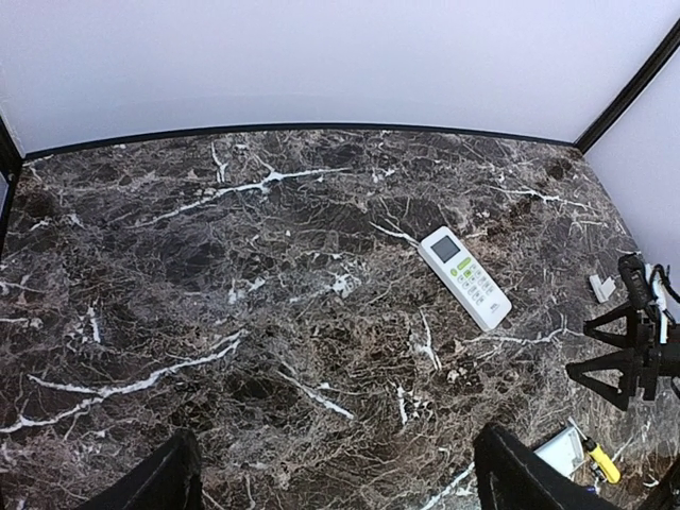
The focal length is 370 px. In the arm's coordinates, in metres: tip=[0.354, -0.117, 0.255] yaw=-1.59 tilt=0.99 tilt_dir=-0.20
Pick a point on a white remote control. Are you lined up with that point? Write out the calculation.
White remote control: pixel (442, 250)
Where the gripper would land if it went straight down: (268, 453)
Error right in the picture ≈ 0.195 m
Error up in the picture ≈ 0.229 m
Picture right, in the arm's axes = (cos(yaw), sin(yaw)) = (cos(-1.59), sin(-1.59)) = (-0.019, -1.000)
Picture up, in the arm's axes = (-sin(yaw), cos(yaw)) = (1.000, -0.019)
Move = error right × picture right + error up × picture up = 0.195 × (-0.019, -1.000) + 0.229 × (1.000, -0.019) = (0.225, -0.199) m
Goal = tip + move = (0.354, -0.117) + (0.225, -0.199) = (0.579, -0.316) m
Distance to move = √(0.225² + (-0.199)²) = 0.300 m
Lined up (within 0.02 m)? 0.300 ≥ 0.02, so no
